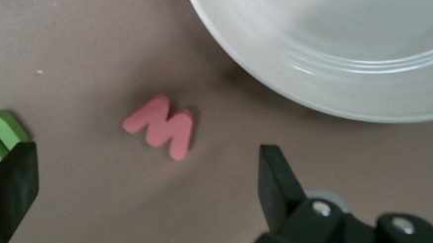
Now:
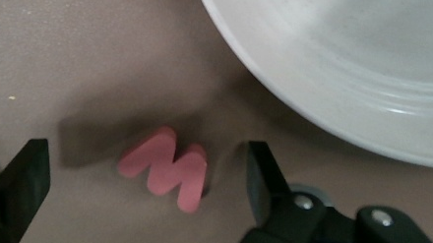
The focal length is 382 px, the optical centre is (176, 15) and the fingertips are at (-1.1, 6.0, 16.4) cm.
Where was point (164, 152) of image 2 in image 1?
[160, 114]
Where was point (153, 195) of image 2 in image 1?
[150, 146]
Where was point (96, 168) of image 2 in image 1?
[106, 126]
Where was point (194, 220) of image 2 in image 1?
[182, 166]
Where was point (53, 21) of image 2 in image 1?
[73, 11]
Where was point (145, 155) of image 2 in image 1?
[144, 116]
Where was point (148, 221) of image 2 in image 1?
[146, 168]
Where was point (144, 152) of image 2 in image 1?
[144, 114]
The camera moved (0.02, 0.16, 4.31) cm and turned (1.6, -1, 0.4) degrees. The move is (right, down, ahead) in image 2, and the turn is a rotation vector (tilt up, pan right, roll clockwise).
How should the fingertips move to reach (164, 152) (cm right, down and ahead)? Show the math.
Match in image 1: (160, 114)
Lens distortion: small
With the camera's turn undone = (160, 114) rotated by (-1.6, 1, -0.4) degrees = (167, 125)
Disparity in y = 125 - 152 = -27 px
Pixels from centre = 125 - 15 = 110 px
Depth = (focal length * move down - pixels from centre * move ahead) / disparity = (382 * 0.16 - 110 * 4.31) / (-27) = (61.12 - 474.1) / (-27) = -412.98 / (-27) = 15.3 cm
Right of the camera = (x - centre x) * depth / focal length = (164 - 176) * 15.3 / 382 = -0.5 cm
Down from the camera = (y - centre y) * depth / focal length = (152 - 15) * 15.3 / 382 = 5.5 cm
From the fingertips = (right, down, depth) - fingertips = (-0.5, 5.5, 15.3) - (-1.1, 6.0, 16.4) = (0.6, -0.5, -1.1) cm
Between the fingers? yes
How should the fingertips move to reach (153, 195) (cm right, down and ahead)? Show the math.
Match in image 1: (150, 146)
Lens distortion: small
With the camera's turn undone = (150, 146) rotated by (-1.6, 1, -0.4) degrees = (157, 158)
Disparity in y = 158 - 195 = -37 px
Pixels from centre = 158 - 15 = 143 px
Depth = (focal length * move down - pixels from centre * move ahead) / disparity = (382 * 0.16 - 143 * 4.31) / (-37) = (61.12 - 616.33) / (-37) = -555.21 / (-37) = 15.0 cm
Right of the camera = (x - centre x) * depth / focal length = (153 - 176) * 15.0 / 382 = -0.9 cm
Down from the camera = (y - centre y) * depth / focal length = (195 - 15) * 15.0 / 382 = 7.1 cm
From the fingertips = (right, down, depth) - fingertips = (-0.9, 7.1, 15.0) - (-1.1, 6.0, 16.4) = (0.2, 1.1, -1.4) cm
Between the fingers? yes
